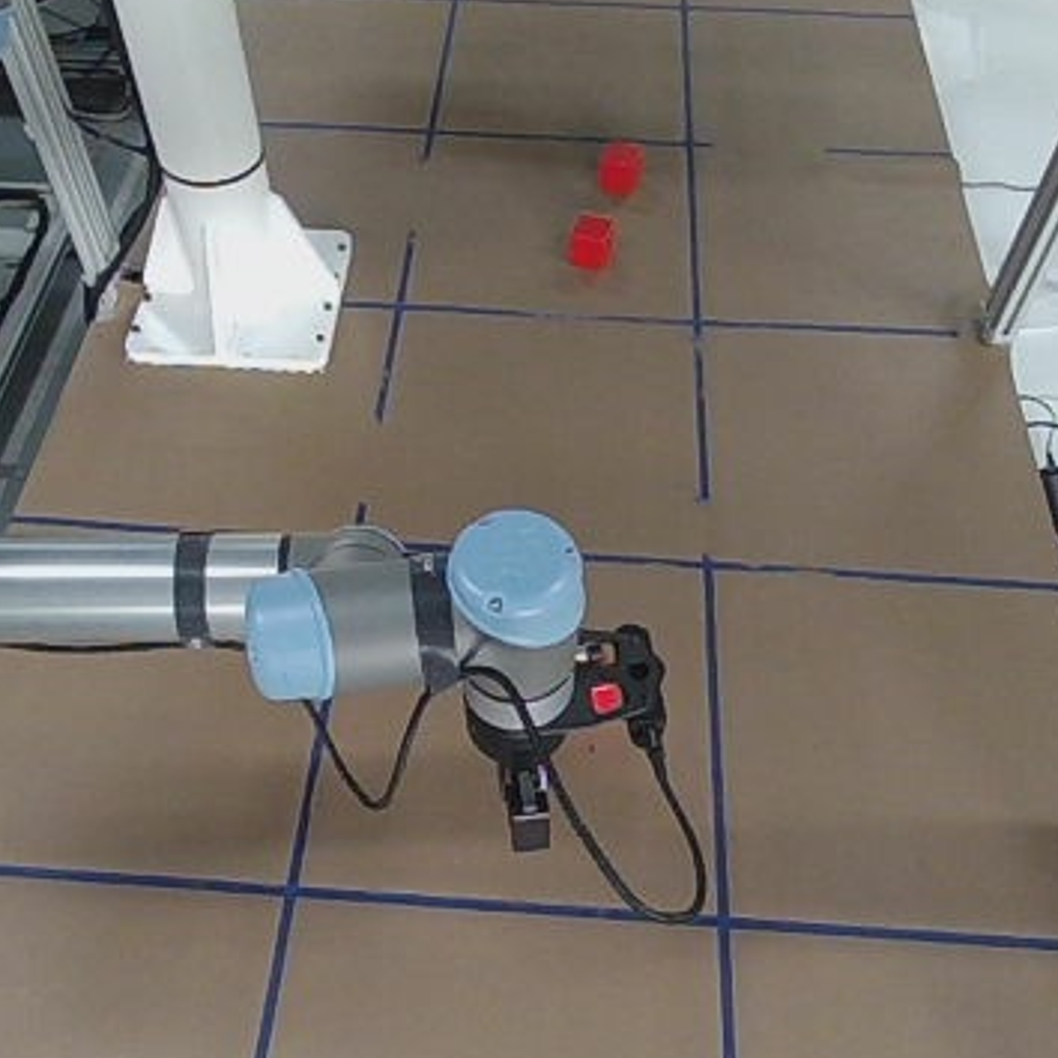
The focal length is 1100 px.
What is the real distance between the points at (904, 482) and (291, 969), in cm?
87.5
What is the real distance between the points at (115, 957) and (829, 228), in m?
1.318
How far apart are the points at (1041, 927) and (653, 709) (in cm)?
52.3
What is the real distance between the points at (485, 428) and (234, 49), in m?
0.496
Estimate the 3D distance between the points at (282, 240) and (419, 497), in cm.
39.0
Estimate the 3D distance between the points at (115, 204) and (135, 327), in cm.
15.2
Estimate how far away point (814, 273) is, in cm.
152.6
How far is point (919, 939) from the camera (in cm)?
100.0
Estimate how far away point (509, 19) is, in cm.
190.6
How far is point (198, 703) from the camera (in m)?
1.137
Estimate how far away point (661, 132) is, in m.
1.717
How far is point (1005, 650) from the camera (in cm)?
117.8
